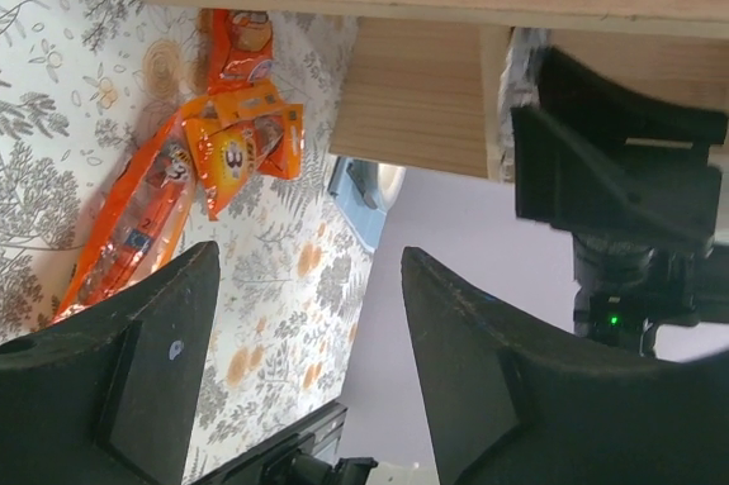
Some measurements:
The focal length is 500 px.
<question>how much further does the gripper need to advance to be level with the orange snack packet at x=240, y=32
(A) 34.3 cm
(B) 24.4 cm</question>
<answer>B</answer>
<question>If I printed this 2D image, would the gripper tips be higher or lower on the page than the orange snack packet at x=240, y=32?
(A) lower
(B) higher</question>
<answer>A</answer>
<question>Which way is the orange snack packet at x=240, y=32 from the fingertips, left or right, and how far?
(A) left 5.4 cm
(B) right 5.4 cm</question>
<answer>A</answer>
